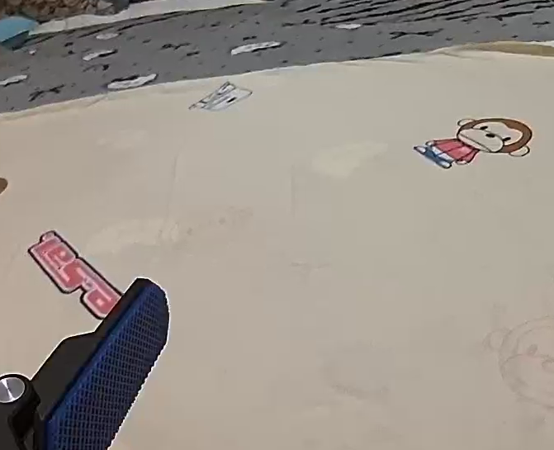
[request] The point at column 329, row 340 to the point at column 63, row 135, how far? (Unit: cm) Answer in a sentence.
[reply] The real-world distance between the point at column 329, row 340 and the point at column 63, row 135 is approximately 52 centimetres.
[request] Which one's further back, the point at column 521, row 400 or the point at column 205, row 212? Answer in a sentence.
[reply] Of the point at column 521, row 400 and the point at column 205, row 212, the more remote from the camera is the point at column 205, row 212.
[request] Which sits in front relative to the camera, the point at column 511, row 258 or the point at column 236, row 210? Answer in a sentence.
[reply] Between the point at column 511, row 258 and the point at column 236, row 210, the one that comes first in depth is the point at column 511, row 258.
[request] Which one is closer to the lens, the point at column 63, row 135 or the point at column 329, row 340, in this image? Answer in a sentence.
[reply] Comparing the point at column 63, row 135 with the point at column 329, row 340, the nearer to the camera is the point at column 329, row 340.
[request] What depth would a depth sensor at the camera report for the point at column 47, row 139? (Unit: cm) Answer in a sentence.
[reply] The distance from the camera to the point at column 47, row 139 comes out to 65 centimetres.
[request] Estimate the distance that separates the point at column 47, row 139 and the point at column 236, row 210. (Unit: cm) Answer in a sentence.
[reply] The point at column 47, row 139 and the point at column 236, row 210 sit about 38 centimetres from each other.
